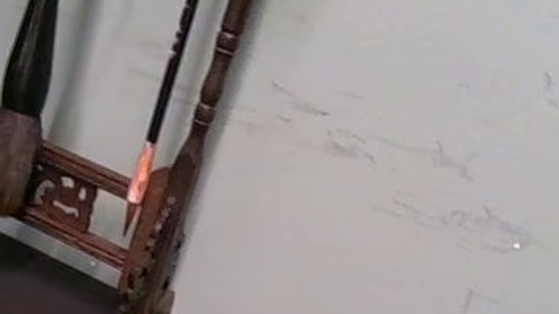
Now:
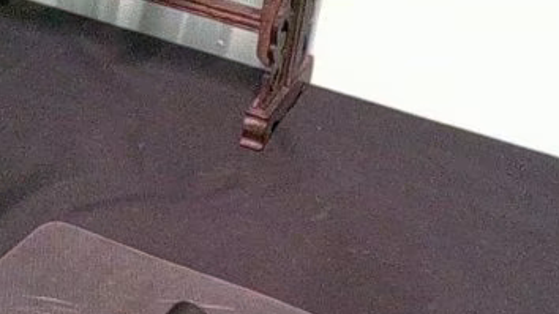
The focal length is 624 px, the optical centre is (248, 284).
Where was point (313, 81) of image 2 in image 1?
[172, 313]
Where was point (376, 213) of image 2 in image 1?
out of view
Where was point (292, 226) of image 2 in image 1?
out of view
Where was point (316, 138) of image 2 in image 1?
out of view
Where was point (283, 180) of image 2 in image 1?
out of view
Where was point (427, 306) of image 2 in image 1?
out of view
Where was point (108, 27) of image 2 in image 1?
out of view
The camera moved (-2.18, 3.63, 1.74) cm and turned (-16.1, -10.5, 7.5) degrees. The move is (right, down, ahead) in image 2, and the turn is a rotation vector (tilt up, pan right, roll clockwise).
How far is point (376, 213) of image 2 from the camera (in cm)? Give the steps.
Same point in image 1: out of view, so can't triangulate
Depth by eye ≈ 33.2 cm
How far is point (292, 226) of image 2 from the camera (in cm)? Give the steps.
Same point in image 1: out of view, so can't triangulate
Depth by eye ≈ 31.6 cm
